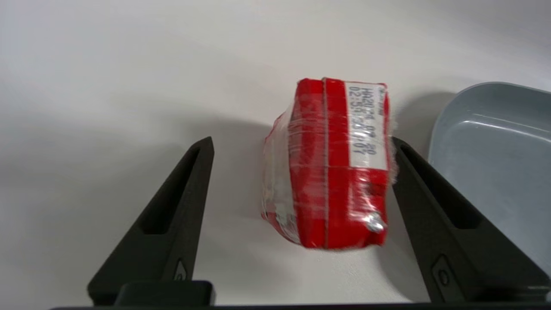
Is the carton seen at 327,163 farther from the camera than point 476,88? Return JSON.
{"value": false}
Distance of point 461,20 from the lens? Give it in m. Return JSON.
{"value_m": 0.190}
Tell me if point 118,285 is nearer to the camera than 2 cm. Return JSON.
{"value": false}
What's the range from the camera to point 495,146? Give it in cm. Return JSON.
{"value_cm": 17.6}
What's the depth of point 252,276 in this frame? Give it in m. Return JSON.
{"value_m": 0.156}
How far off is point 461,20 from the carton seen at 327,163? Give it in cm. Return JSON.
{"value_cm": 18.1}
